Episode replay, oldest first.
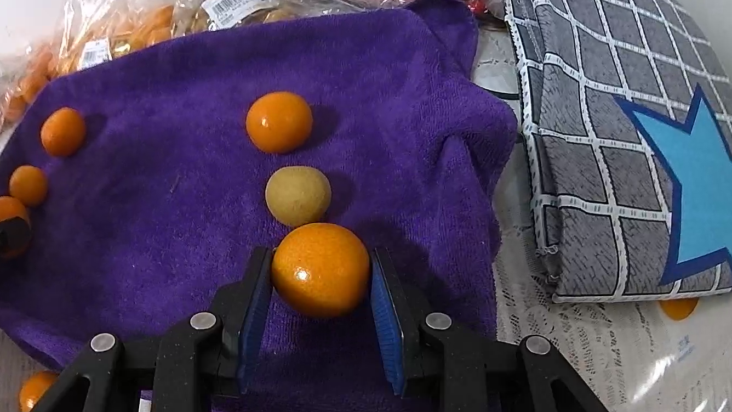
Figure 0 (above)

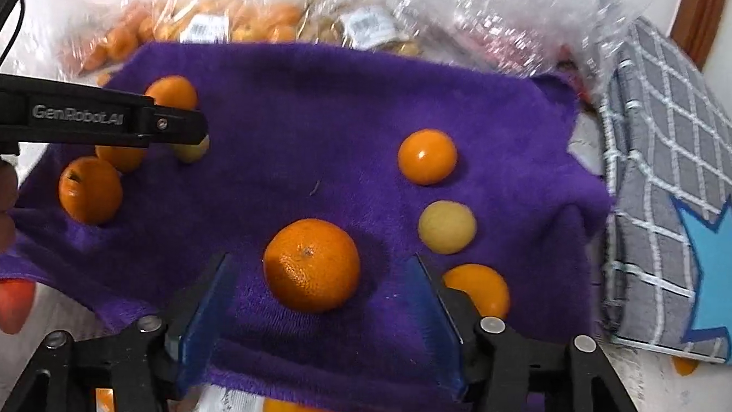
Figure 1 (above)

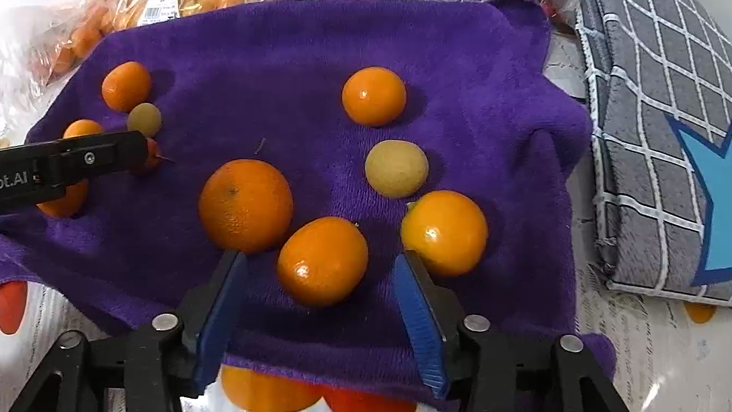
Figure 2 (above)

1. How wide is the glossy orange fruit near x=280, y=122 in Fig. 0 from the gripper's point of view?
The breadth of the glossy orange fruit near x=280, y=122 in Fig. 0 is about 3.3 cm.
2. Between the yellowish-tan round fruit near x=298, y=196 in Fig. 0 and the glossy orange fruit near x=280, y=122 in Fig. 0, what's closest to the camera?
Between the yellowish-tan round fruit near x=298, y=196 in Fig. 0 and the glossy orange fruit near x=280, y=122 in Fig. 0, the lens is nearest to the yellowish-tan round fruit.
